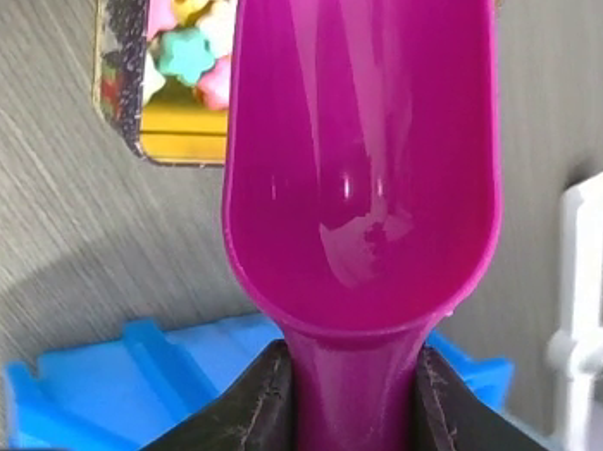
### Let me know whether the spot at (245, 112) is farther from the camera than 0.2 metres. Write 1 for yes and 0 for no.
0

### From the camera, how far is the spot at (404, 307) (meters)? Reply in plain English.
Along the camera's viewing axis, the spot at (404, 307) is 0.116 metres out.

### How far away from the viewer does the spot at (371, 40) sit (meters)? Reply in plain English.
The spot at (371, 40) sits 0.123 metres from the camera.

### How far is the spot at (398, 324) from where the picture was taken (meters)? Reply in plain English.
The range from the camera to the spot at (398, 324) is 0.114 metres.

